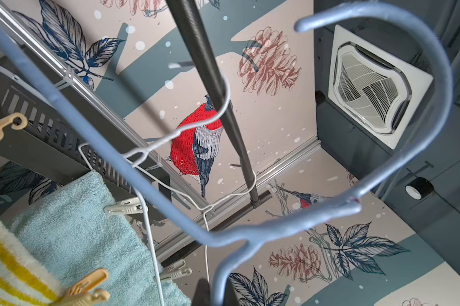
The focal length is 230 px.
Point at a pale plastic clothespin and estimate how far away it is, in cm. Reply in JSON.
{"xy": [128, 207], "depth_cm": 34.6}
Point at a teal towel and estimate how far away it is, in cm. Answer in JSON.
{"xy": [78, 240], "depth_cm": 36.7}
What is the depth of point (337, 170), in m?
0.868
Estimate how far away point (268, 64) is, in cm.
61.8
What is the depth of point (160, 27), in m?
0.435
